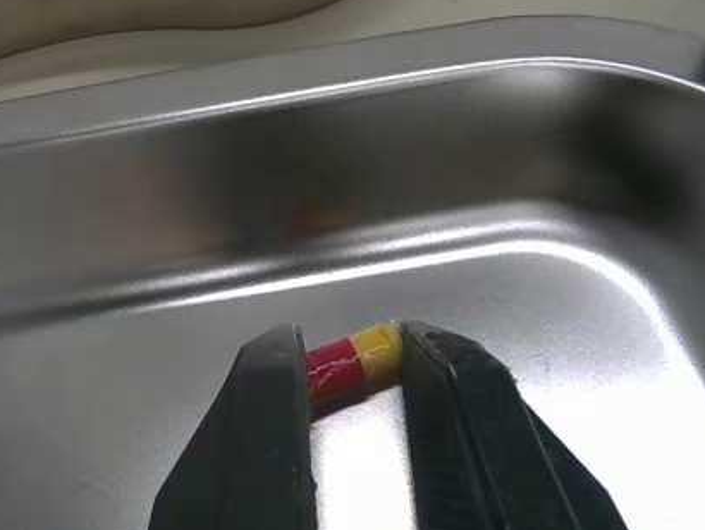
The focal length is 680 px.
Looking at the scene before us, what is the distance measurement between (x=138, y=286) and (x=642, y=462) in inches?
3.16

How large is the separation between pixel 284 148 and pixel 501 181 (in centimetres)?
3.6

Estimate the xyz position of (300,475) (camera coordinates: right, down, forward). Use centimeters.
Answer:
(-0.5, 2.0, 6.5)

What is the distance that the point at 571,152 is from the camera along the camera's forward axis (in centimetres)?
11.0

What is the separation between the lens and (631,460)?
9.7cm

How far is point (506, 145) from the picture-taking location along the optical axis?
0.360 feet

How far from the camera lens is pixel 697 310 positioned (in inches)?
4.10

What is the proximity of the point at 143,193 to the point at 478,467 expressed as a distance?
2.64 inches

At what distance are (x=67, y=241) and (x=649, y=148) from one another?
0.301ft

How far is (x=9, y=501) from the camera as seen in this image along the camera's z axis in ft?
0.316

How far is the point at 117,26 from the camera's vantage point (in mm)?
147

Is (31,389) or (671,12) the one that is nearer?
(31,389)

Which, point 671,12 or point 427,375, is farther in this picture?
point 671,12

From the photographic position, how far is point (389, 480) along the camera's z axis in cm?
9.6

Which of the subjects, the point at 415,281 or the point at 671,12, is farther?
the point at 671,12

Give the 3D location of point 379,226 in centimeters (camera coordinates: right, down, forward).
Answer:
(0.4, -0.6, 11.6)

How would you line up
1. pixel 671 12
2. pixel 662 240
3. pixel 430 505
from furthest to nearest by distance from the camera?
pixel 671 12 > pixel 662 240 > pixel 430 505

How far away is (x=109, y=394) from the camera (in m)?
0.105

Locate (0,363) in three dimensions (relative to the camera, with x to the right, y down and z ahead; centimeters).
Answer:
(-5.9, 1.7, 10.8)

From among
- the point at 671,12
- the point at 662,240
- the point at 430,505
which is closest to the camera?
the point at 430,505

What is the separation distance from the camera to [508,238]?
116mm

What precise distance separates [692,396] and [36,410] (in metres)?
0.100

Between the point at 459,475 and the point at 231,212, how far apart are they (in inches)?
2.27
